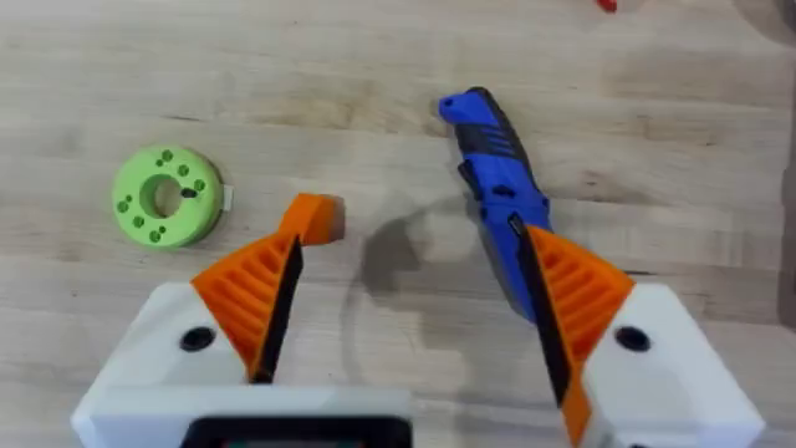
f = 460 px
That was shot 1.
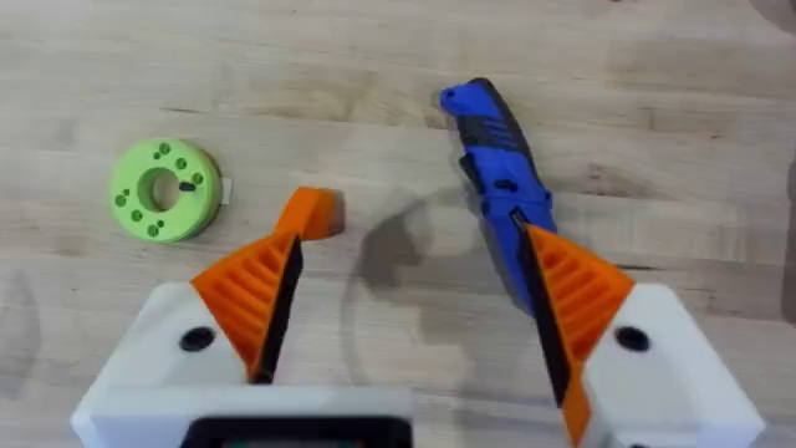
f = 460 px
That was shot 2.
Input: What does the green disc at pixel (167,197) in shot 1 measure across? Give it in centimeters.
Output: 9.7 cm
